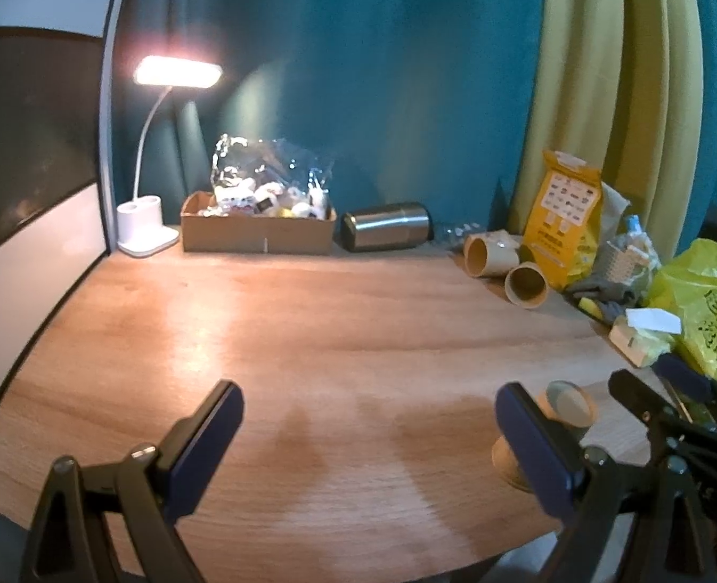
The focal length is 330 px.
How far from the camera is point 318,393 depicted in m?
0.29

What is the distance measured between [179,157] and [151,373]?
397mm

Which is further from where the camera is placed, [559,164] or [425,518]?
[559,164]

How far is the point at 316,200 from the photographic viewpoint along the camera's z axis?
0.56 metres

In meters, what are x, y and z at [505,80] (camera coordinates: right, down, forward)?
(0.301, -0.442, 0.526)

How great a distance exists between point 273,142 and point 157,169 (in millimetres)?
217

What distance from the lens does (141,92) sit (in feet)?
1.24

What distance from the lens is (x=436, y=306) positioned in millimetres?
464

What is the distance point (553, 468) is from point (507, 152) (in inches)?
28.51

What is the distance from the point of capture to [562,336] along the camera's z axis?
1.422ft

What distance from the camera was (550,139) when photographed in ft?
1.98

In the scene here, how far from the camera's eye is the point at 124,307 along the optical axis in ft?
1.12

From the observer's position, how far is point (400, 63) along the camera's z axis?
486 mm

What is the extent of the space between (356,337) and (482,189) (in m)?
0.49

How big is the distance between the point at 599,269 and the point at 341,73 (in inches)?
25.37

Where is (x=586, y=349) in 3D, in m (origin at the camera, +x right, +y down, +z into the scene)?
(0.348, 0.087, 0.408)

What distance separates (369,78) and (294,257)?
34.8 cm

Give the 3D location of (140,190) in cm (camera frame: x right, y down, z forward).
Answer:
(-40.1, -18.7, 48.3)

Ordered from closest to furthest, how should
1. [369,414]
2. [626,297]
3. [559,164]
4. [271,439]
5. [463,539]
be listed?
[463,539], [271,439], [369,414], [626,297], [559,164]

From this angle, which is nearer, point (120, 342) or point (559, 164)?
point (120, 342)

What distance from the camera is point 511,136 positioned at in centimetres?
60.8

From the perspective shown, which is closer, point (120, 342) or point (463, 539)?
point (463, 539)

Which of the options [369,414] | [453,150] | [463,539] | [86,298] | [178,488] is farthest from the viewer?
[453,150]
